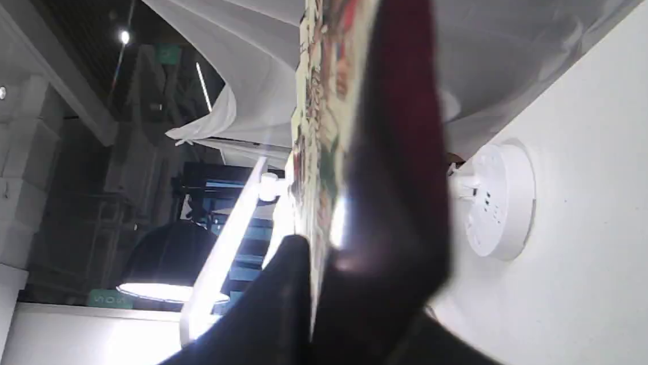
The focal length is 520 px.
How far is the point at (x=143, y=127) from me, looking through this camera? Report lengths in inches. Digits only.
215.0
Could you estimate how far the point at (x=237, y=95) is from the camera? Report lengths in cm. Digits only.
220.2
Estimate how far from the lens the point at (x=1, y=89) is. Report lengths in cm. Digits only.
389.7
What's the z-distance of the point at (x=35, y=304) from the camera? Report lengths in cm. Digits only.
377.4
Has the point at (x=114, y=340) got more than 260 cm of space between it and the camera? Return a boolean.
True
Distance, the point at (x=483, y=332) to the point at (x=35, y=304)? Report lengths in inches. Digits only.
153.3
